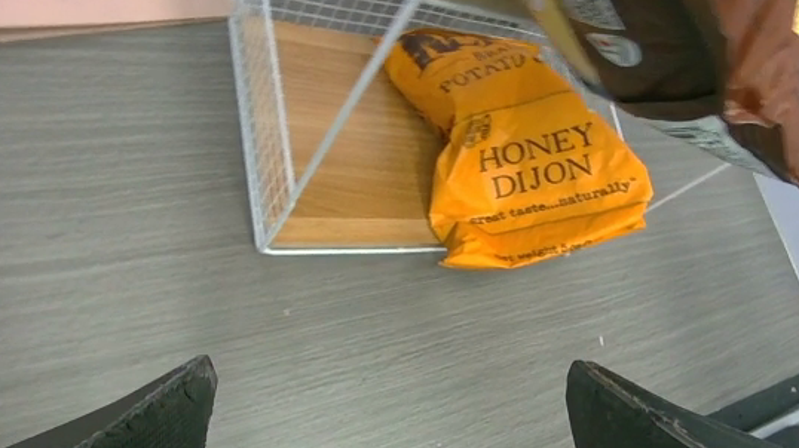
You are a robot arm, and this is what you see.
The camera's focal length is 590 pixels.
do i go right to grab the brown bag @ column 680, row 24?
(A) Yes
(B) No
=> (A) Yes
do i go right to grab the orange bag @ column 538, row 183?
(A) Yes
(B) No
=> (A) Yes
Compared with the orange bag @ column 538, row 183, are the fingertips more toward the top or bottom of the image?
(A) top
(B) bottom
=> (B) bottom
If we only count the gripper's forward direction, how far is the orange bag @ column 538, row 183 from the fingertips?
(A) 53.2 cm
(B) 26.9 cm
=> (B) 26.9 cm
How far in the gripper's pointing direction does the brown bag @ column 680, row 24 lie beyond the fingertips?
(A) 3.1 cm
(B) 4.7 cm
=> (B) 4.7 cm
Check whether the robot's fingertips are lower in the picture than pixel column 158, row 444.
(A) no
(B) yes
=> (A) no
